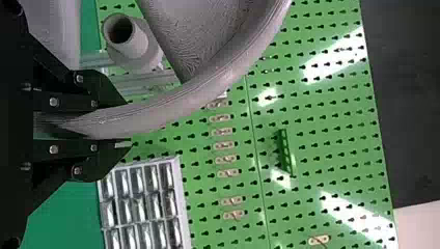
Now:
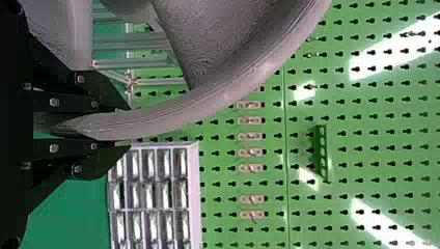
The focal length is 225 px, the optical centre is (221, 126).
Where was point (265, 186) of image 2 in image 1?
[242, 187]
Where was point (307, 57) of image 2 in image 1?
[265, 73]
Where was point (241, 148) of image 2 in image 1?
[217, 157]
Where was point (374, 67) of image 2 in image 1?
[318, 77]
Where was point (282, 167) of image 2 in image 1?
[255, 169]
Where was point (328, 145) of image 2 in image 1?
[290, 145]
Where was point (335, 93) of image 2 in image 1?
[291, 101]
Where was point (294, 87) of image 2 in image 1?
[257, 99]
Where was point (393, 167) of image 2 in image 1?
[343, 157]
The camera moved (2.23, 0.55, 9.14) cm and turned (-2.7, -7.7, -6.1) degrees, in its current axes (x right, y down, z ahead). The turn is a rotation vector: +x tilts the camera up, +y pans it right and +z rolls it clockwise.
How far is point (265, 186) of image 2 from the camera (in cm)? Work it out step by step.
Same point in image 1: (242, 187)
Lens distortion: small
With the camera's turn undone = (242, 187) rotated by (2.7, 7.7, 6.1) degrees = (266, 180)
Shift in y = 180 - 186 = -6 px, too small to triangulate
Depth by eye ≈ 70.9 cm
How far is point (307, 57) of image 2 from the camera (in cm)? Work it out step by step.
Same point in image 1: (265, 73)
Lens distortion: small
With the camera's turn undone = (265, 73) rotated by (2.7, 7.7, 6.1) degrees = (304, 66)
Shift in y = 66 - 57 = 9 px, too small to triangulate
Depth by eye ≈ 70.5 cm
